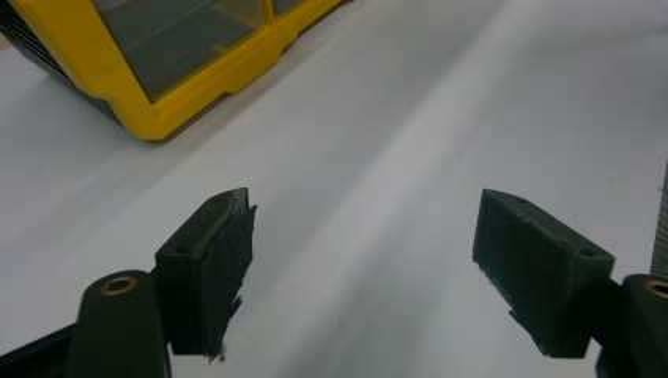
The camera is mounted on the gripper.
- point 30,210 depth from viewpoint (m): 0.218
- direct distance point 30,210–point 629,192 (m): 0.387
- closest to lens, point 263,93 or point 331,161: point 331,161
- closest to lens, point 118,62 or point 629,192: point 118,62
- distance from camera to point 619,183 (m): 0.225
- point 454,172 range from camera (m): 0.232
